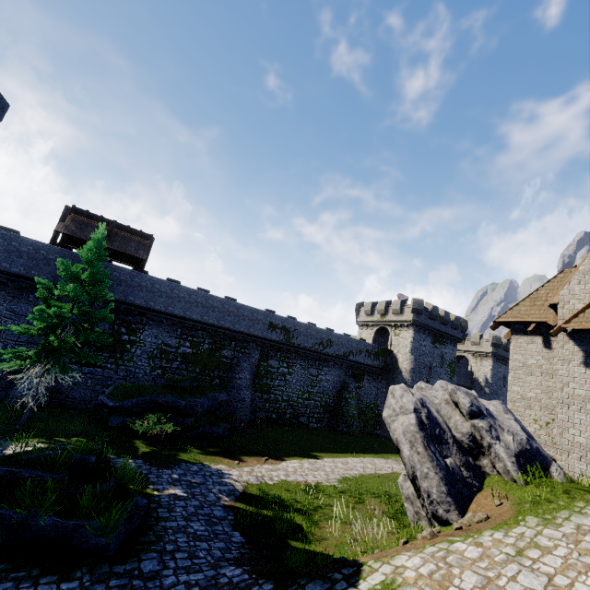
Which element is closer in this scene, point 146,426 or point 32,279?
point 146,426

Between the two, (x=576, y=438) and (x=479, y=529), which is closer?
(x=479, y=529)

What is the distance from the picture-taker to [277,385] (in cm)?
2966

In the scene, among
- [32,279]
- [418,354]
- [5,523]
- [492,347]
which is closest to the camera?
[5,523]

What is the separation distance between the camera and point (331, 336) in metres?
33.1

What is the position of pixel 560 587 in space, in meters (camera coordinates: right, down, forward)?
(4.85, 5.36, 5.40)

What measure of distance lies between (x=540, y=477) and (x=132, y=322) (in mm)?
25184

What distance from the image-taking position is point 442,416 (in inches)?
442

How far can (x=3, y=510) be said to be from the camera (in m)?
7.29

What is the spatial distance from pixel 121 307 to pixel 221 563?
1986 cm

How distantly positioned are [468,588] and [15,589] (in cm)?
898

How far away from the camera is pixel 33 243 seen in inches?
794

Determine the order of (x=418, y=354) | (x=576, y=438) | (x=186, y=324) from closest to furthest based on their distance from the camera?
1. (x=576, y=438)
2. (x=186, y=324)
3. (x=418, y=354)

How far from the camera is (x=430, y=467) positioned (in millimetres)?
9914

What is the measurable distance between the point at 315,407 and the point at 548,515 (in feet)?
84.0

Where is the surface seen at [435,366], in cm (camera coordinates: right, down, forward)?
(1835, 932, 3850)

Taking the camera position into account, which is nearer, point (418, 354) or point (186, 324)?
point (186, 324)

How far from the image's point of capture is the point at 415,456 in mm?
10391

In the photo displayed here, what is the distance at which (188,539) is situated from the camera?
335 inches

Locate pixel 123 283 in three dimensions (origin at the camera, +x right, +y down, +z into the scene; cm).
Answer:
(-1322, -89, 2281)

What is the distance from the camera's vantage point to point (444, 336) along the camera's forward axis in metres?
39.5

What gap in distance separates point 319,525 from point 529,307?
45.0 ft

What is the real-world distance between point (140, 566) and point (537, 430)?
50.5 ft
